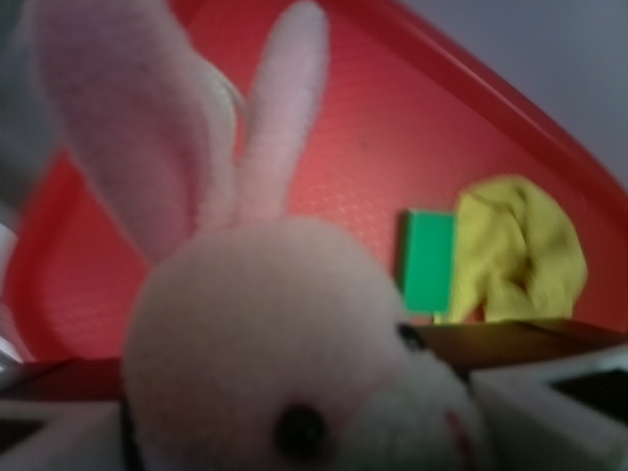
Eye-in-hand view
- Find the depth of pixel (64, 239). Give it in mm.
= 185
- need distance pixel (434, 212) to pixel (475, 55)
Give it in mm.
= 105
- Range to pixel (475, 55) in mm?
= 211
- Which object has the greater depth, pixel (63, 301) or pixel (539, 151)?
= pixel (539, 151)
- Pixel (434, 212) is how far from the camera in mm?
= 206
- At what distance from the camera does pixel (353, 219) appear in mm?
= 208
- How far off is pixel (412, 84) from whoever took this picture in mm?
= 208
